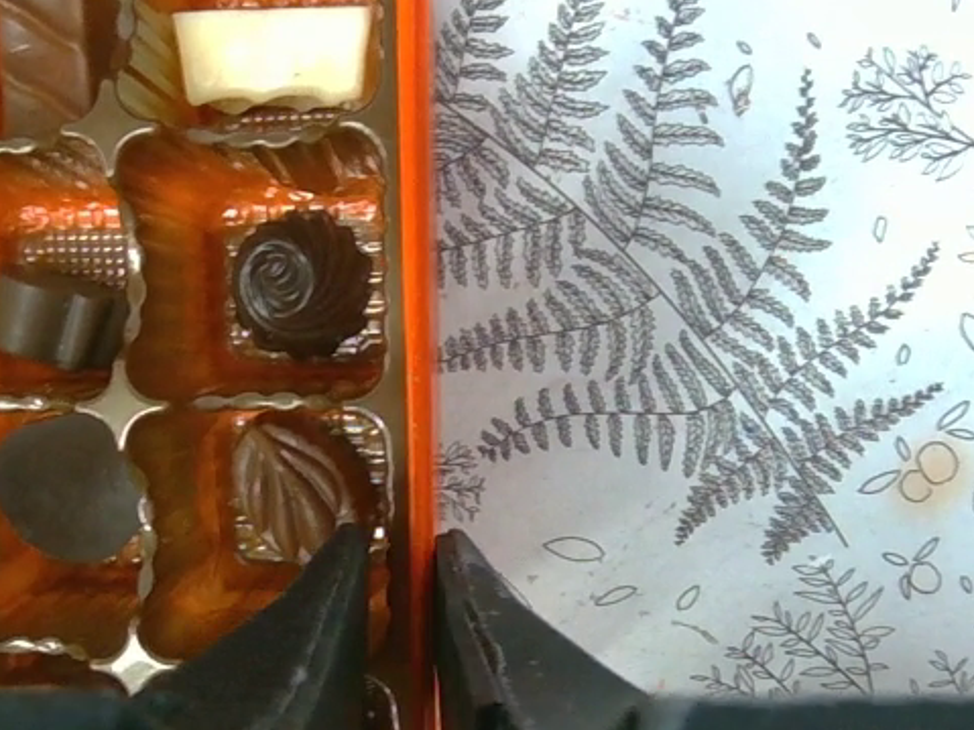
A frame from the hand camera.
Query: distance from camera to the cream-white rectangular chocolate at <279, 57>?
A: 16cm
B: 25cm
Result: A
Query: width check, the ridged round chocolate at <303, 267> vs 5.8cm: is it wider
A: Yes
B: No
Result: B
